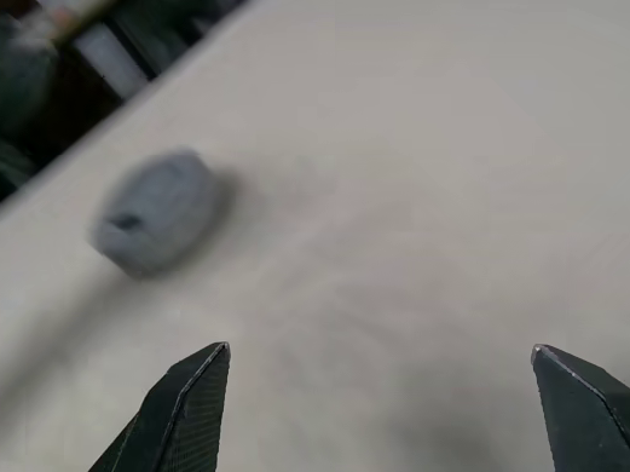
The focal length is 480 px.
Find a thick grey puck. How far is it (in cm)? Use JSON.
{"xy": [157, 212], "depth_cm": 29.9}
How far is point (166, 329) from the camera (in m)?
0.26
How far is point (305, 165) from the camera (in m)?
0.29
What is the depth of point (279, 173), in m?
0.30
